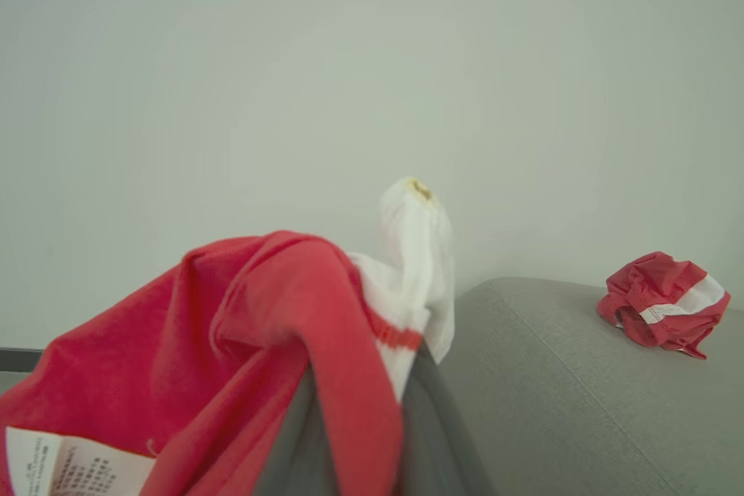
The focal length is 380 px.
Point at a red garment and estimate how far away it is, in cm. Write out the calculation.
Position in the image: (662, 302)
Edge pixels: (645, 346), (680, 261)
Apparent size = sqrt((680 - 645)^2 + (346 - 261)^2) = 92 px
Physical size: about 12.5 cm
Distance from the camera = focal length * physical size / apparent size = 380 * 12.5 / 92 = 51.6 cm
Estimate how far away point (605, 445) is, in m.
0.417
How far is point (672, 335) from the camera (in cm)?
50.5
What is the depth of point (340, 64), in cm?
47.4
